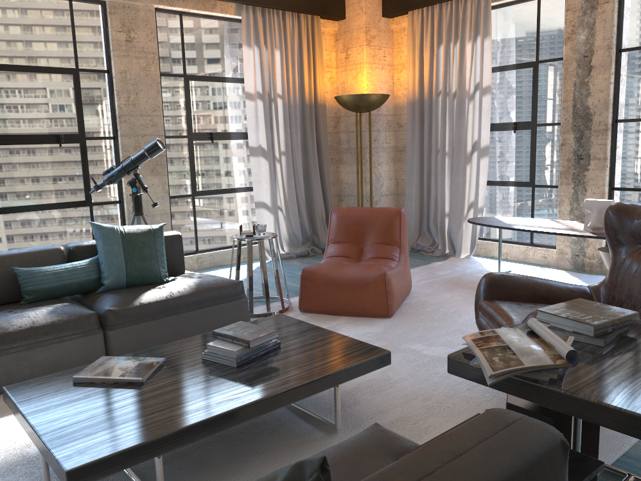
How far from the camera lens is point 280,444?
8.27 ft

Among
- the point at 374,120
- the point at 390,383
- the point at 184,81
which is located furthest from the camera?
the point at 374,120

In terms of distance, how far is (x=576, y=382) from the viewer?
1.73 metres

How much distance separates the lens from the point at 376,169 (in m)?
7.10

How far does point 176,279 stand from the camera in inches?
161

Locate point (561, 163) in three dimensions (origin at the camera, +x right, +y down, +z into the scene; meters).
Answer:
(2.38, -0.76, 5.63)

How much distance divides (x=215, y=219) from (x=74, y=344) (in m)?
3.14

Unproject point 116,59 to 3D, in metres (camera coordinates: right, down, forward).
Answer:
(-1.94, -1.72, 5.42)

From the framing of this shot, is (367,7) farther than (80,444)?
Yes

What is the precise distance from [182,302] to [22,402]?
1539mm

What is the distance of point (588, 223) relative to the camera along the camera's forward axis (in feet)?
15.3

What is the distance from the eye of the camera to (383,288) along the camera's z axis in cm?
423

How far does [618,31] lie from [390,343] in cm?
367

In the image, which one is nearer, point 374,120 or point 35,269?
point 35,269

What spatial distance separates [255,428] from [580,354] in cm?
147

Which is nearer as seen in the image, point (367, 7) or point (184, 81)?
point (184, 81)

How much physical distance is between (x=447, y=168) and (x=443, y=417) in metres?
4.11

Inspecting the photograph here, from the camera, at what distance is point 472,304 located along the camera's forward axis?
14.9 feet

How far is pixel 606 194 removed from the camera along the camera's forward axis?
17.6 ft

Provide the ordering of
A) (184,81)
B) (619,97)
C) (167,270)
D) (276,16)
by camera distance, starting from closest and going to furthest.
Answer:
(167,270) → (619,97) → (184,81) → (276,16)

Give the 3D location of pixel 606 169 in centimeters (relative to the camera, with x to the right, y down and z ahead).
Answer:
(267, -67, 531)

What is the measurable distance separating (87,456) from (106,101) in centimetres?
433

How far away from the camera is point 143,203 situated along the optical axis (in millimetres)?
5741
